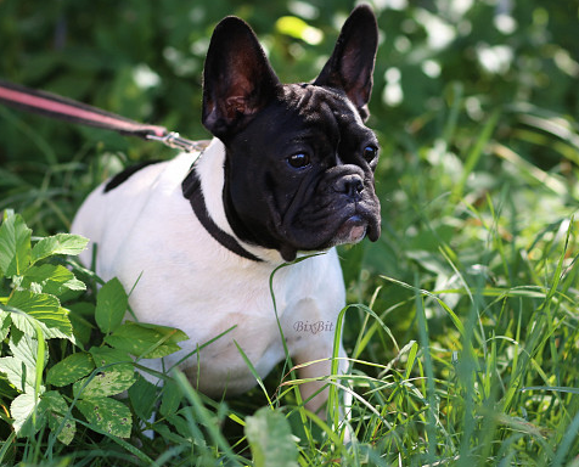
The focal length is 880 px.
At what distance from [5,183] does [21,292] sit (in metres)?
1.31

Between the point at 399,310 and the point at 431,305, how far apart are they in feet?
0.29

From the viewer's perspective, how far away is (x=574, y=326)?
2.13 m

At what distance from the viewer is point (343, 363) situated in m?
2.06

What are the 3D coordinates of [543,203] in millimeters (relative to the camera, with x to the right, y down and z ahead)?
(974, -115, 3441)

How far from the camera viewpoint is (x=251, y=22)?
379 cm

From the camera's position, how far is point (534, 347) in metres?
2.06

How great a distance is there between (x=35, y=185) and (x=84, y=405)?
1845 mm

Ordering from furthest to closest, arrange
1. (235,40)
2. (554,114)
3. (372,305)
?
(554,114), (372,305), (235,40)

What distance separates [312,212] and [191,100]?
6.36 feet

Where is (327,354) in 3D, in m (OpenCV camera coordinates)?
(0.09, 0.29, 2.10)

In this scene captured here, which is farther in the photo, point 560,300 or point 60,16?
point 60,16

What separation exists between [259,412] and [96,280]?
0.72 m

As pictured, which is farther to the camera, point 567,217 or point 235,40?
point 567,217

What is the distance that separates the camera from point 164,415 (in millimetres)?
1825

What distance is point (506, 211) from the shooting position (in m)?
3.33

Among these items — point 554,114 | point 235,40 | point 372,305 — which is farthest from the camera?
point 554,114

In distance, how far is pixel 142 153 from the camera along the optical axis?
328cm

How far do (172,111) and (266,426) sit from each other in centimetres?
238

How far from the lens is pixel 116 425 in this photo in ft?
5.65

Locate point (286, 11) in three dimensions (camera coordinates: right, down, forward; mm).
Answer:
(-14, -976, 3874)

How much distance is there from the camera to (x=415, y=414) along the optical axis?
6.25ft
